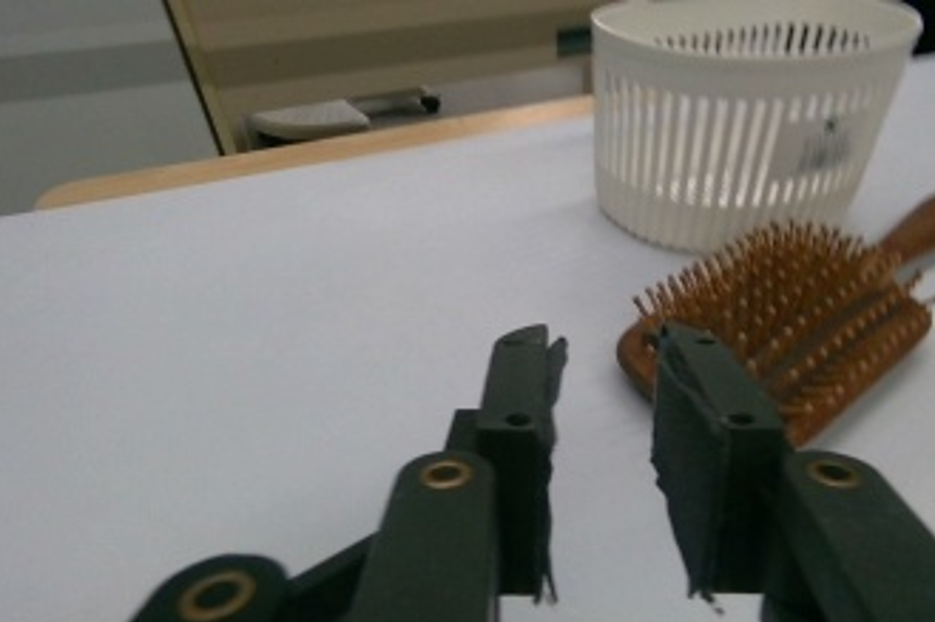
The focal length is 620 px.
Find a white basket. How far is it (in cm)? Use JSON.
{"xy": [746, 83], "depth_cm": 25.8}
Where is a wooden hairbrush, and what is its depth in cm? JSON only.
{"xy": [797, 293], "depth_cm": 24.1}
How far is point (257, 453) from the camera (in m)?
0.225
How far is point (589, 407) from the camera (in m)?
0.241
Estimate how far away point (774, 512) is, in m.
0.074
